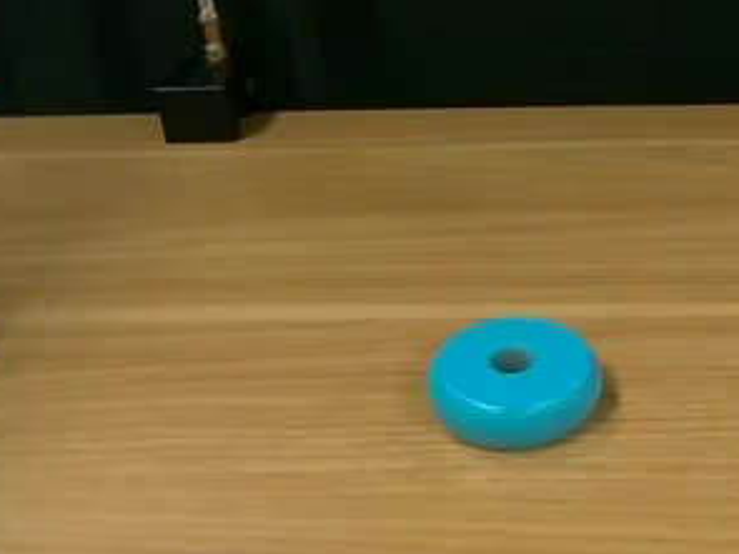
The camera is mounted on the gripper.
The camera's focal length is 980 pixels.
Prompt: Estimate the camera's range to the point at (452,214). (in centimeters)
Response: approx. 49.8cm

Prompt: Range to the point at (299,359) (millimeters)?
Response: approx. 404mm

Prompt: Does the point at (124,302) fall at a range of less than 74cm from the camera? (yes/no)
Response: yes

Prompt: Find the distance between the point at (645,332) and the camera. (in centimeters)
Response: approx. 39.1cm

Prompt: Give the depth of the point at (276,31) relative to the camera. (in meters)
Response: approx. 0.726m

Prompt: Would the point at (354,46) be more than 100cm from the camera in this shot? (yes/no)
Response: no

